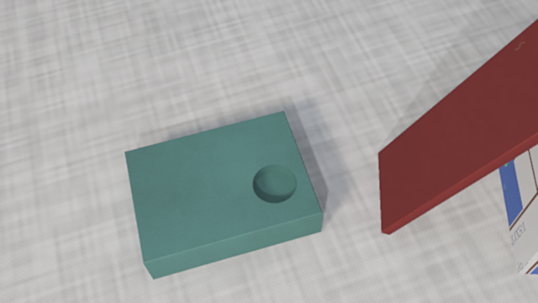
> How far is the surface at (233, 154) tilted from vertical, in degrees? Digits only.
90
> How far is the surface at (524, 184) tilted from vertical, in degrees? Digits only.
0
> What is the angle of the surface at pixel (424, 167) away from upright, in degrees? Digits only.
26
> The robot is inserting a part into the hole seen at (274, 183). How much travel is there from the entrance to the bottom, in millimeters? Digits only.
7
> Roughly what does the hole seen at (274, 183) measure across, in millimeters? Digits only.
21
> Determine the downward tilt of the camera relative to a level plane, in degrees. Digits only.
57
